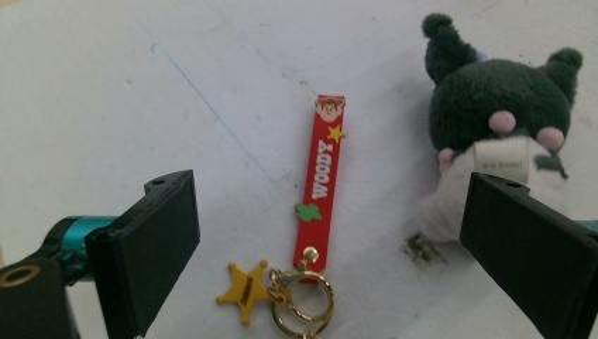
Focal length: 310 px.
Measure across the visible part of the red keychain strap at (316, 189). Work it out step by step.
True size ≈ 8.8 cm
Endpoints: (309, 247), (329, 96)
Size in pixels = √((329 − 309)² + (247 − 96)²) = 152 px
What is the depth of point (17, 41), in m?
0.23
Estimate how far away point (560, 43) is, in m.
0.23
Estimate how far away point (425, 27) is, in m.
0.18
